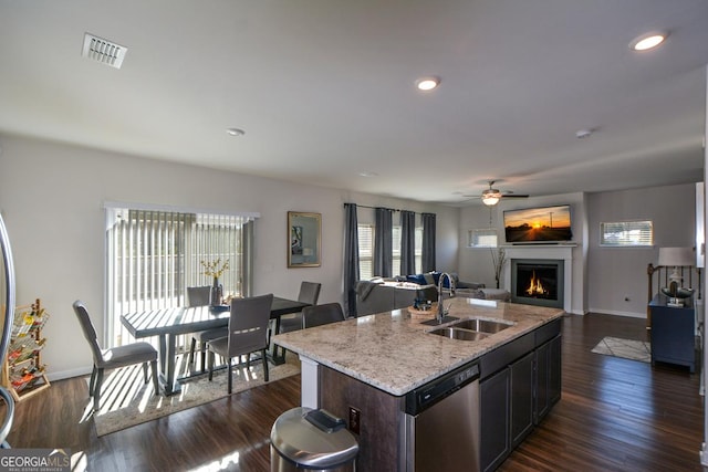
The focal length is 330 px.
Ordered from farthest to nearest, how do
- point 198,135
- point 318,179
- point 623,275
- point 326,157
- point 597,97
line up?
point 623,275 > point 318,179 > point 326,157 > point 198,135 > point 597,97

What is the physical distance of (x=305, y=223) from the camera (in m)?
6.14

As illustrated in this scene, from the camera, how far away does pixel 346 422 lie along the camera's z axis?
5.87ft

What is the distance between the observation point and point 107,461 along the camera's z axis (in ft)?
7.67

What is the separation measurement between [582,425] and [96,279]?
17.5ft

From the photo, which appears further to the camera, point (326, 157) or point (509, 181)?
point (509, 181)

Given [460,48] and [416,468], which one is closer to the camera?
[416,468]

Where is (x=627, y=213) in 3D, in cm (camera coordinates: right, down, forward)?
(582, -47, 696)

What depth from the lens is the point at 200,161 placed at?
4.54 metres

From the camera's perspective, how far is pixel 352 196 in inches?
277

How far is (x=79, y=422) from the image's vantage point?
282 cm

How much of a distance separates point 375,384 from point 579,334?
5574 mm

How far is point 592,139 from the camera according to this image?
11.8 ft

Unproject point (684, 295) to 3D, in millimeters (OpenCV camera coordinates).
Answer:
(4276, 773, 4238)

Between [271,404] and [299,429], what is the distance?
1828mm

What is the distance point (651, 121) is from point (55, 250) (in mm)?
6346

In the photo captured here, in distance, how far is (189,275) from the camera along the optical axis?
464cm

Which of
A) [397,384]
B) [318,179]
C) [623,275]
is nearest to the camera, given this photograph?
[397,384]

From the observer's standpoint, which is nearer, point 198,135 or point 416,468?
point 416,468

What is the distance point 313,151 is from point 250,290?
2570 millimetres

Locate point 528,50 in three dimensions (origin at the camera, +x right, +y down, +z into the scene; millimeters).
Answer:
(1046, -1116, 1965)

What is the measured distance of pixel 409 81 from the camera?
233 centimetres

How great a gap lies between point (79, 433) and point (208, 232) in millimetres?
2756
